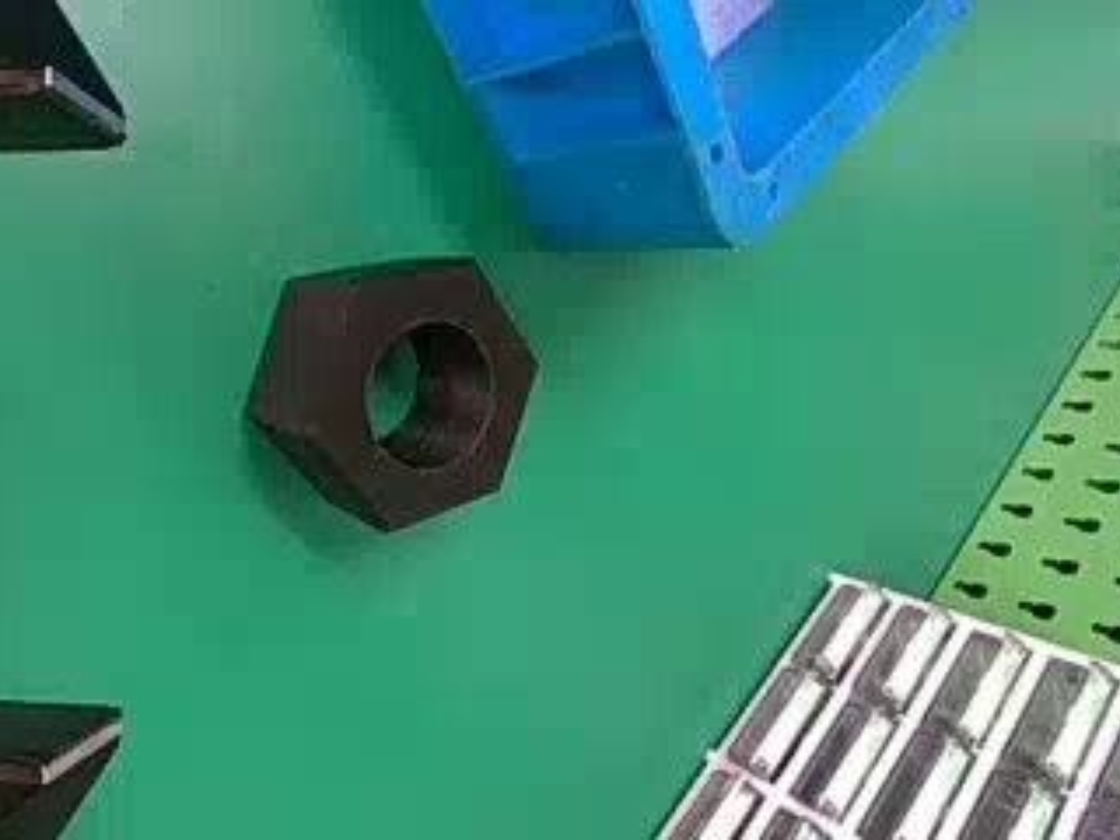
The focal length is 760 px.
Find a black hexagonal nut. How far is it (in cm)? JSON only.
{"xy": [421, 470], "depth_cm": 26.1}
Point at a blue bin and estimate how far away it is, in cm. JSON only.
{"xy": [670, 131], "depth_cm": 24.0}
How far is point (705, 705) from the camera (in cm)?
48.0
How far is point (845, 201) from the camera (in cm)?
47.6
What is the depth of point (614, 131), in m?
0.26
